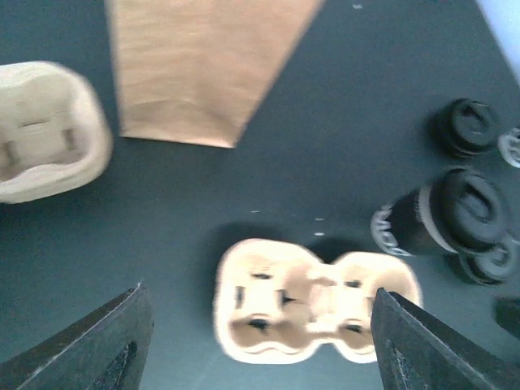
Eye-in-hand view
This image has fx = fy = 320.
Query: Am I to the right of the brown bag near [199, 62], meaning I should slide left? True or false?
Result: true
Query: Which side of the fingers is the round black lid near [474, 207] on, and how far over (millimetres)? Tell me briefly.
Result: Just about 193 mm to the right.
Query: Up or down, in the image from the gripper's camera, to point the fingers at the brown bag near [199, 62]? Tell me briefly.
Result: Should be up.
Query: How far past the fingertips, in the pointing direction, is the round black lid near [474, 207] (millimetres)? Tell me briefly.
Result: Around 188 mm to go.
Query: In the direction the gripper is pointing, how far off is the brown bag near [199, 62] (millimetres)? Tell me briefly.
Result: Around 187 mm to go.
